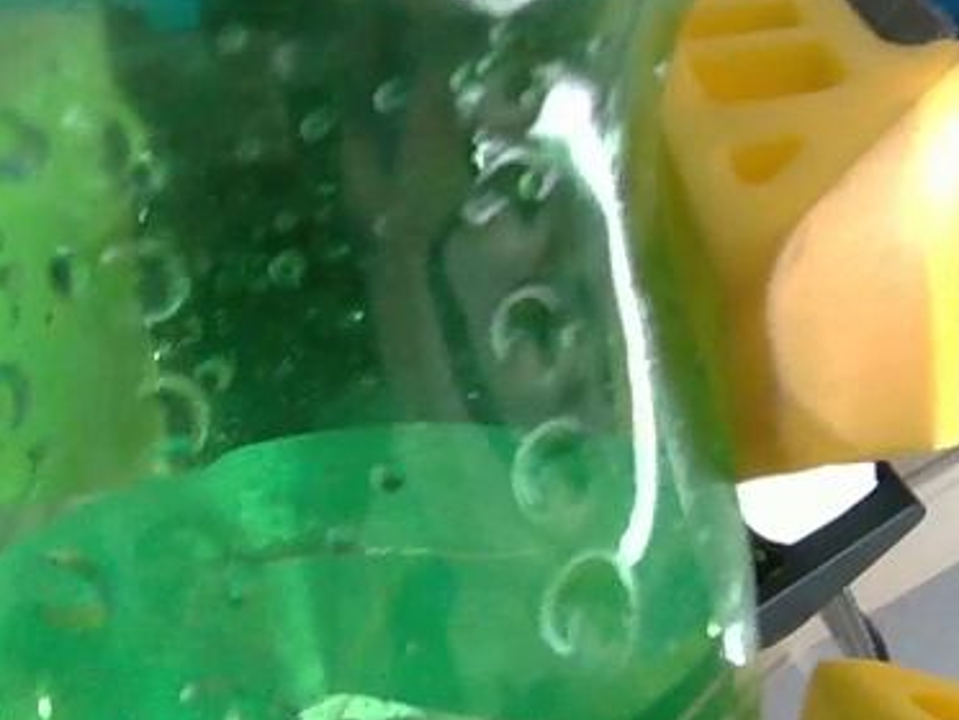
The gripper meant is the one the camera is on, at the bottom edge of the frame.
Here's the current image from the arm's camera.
* **the green bottle at x=186, y=75 distance from fingertips:** 67 millimetres
